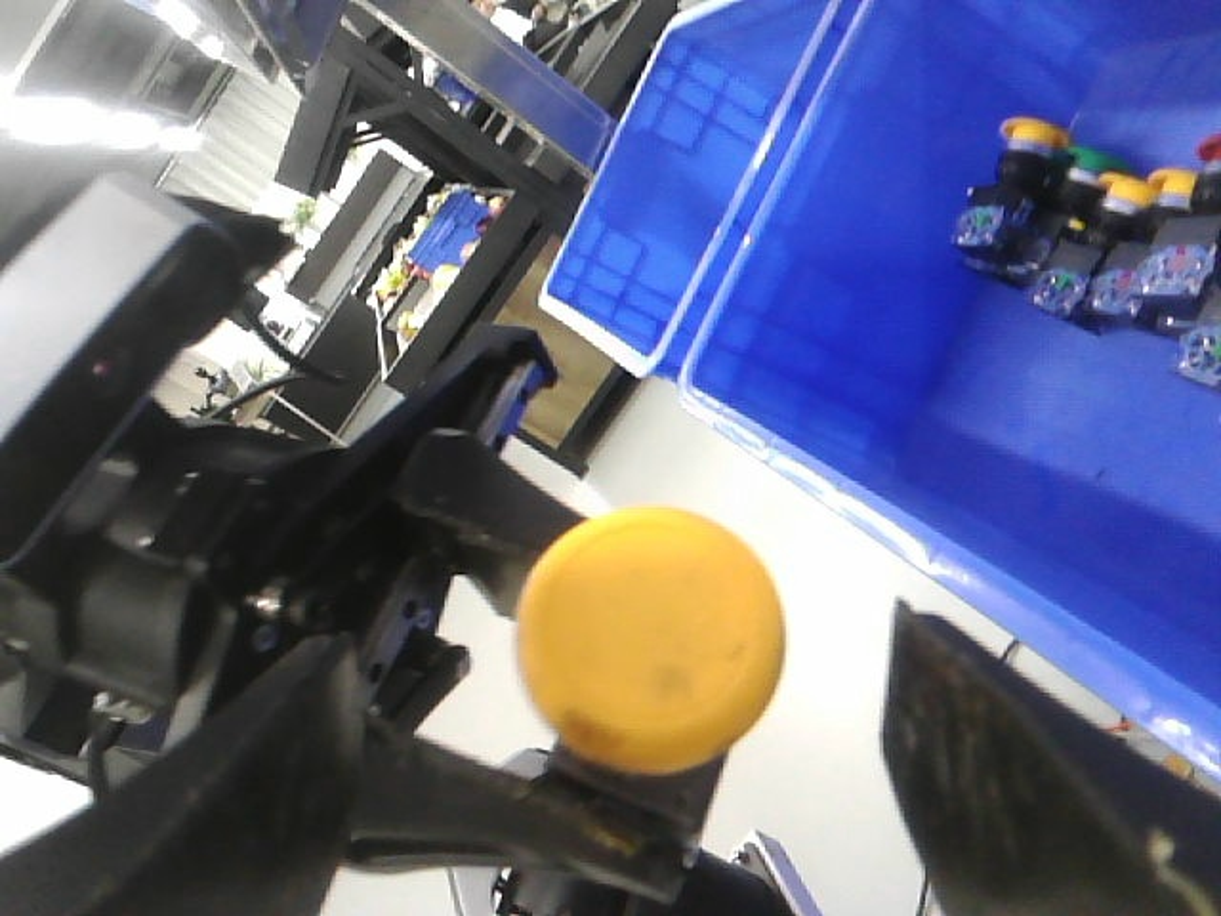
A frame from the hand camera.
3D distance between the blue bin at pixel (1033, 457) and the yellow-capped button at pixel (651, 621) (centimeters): 45.1
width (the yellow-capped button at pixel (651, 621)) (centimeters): 3.7
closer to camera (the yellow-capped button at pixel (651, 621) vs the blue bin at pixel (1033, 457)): yellow-capped button
